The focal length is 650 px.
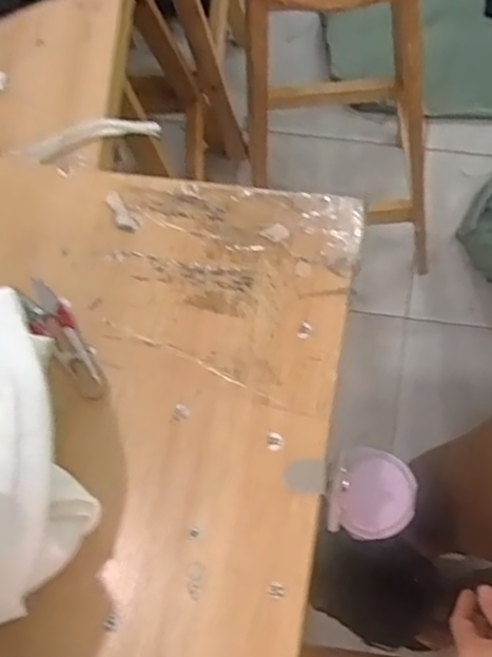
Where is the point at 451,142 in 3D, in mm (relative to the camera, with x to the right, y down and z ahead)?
(440, -391, 1396)

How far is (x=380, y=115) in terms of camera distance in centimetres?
142.5

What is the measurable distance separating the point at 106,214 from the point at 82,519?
223 millimetres

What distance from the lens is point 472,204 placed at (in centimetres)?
136.6

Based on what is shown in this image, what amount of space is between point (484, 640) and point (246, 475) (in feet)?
0.700

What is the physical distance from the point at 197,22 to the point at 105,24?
589 mm

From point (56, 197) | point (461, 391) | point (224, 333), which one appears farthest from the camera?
point (461, 391)

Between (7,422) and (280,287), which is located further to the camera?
(280,287)

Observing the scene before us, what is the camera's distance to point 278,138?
1.436 meters

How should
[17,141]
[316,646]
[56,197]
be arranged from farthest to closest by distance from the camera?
[316,646], [17,141], [56,197]

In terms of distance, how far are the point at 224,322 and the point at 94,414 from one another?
107mm

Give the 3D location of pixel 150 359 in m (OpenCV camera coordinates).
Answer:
(-0.064, 0.023, 0.462)

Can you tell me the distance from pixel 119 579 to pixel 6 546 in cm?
8.0

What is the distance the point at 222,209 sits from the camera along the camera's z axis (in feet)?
1.636

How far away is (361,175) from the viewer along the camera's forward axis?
1.420 metres

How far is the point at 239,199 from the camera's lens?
1.640 feet

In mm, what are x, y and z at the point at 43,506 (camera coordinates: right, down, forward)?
(-112, 102, 378)

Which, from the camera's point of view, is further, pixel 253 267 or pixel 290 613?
pixel 253 267

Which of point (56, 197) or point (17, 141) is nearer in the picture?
point (56, 197)

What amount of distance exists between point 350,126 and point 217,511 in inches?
46.28

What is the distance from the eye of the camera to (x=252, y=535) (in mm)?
406

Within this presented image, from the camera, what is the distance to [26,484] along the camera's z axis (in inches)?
14.79

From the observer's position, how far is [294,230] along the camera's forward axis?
1.593 feet
